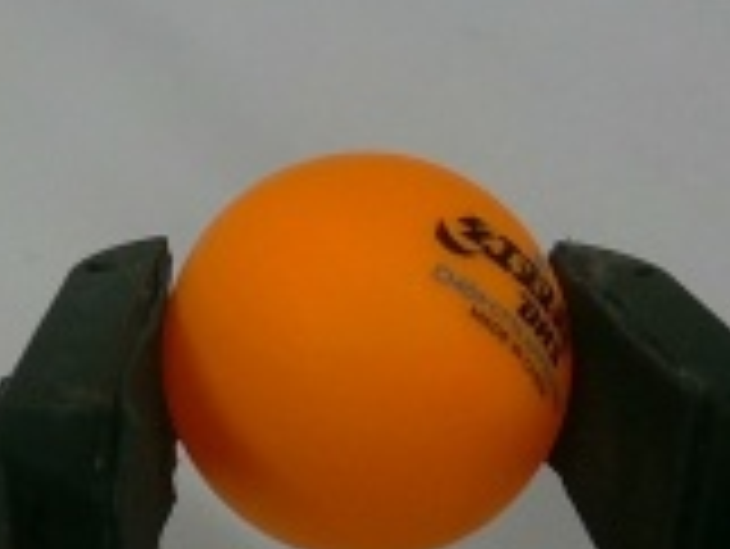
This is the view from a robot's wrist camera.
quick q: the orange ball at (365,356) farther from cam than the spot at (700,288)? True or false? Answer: false
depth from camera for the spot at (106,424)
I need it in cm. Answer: approximately 6.9cm
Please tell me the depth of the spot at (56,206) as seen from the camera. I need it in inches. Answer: approximately 7.4in
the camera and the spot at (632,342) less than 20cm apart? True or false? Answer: true
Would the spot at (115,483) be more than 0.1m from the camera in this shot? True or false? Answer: false
